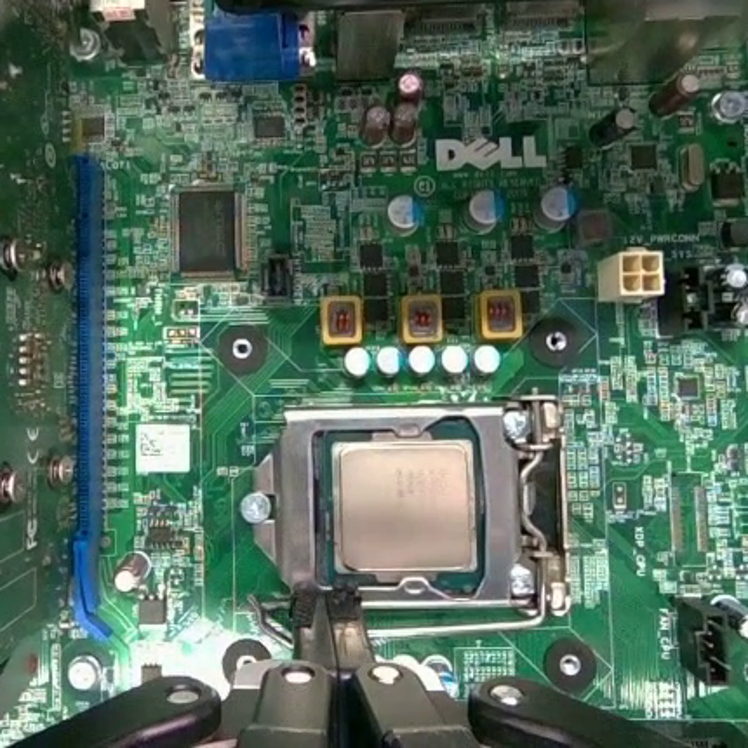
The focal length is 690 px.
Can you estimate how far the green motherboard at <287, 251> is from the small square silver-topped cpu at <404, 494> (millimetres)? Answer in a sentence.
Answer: The distance from the small square silver-topped cpu at <404, 494> to the green motherboard at <287, 251> is 64 mm.
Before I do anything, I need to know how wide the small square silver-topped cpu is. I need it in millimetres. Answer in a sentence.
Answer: Side to side, the width of the small square silver-topped cpu is about 32 mm.
